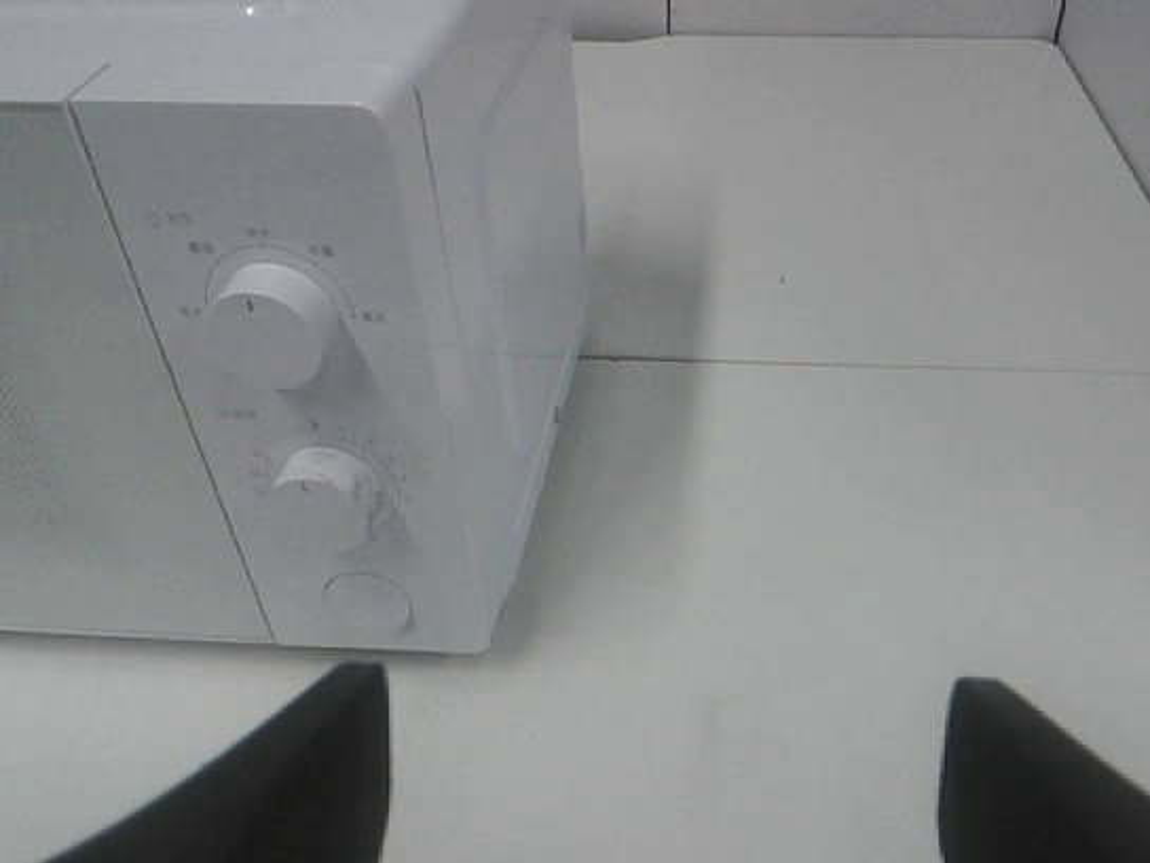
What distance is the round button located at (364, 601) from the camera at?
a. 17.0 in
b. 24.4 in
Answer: a. 17.0 in
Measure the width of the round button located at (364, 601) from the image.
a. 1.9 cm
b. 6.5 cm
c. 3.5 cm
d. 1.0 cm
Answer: c. 3.5 cm
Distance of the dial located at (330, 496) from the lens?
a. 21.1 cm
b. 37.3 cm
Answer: b. 37.3 cm
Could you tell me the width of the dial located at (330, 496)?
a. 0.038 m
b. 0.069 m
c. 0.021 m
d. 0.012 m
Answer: a. 0.038 m
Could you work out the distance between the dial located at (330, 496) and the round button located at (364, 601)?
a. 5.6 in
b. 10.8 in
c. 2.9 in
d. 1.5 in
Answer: c. 2.9 in
